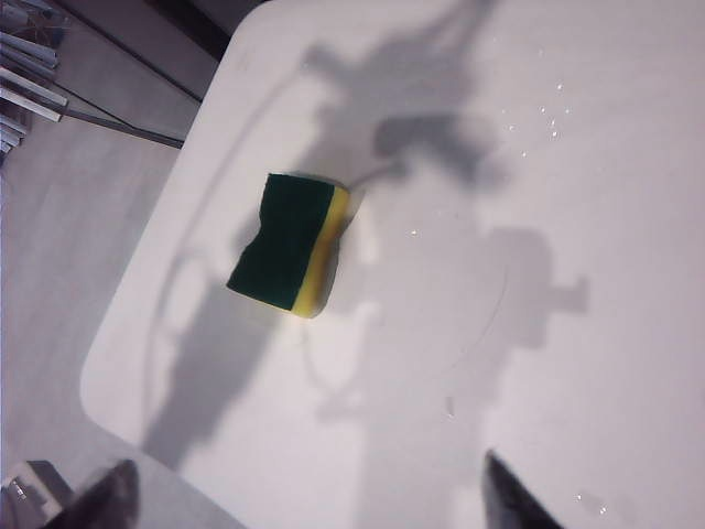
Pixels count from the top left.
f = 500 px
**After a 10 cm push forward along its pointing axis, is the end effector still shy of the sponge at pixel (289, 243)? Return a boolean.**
true

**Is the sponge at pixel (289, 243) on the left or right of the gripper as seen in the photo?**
Left.

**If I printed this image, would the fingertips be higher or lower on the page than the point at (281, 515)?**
Higher.

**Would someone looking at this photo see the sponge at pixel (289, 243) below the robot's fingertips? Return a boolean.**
False.

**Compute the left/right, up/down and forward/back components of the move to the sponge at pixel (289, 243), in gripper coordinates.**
5.1 cm to the left, 10.8 cm down, 27.6 cm forward.

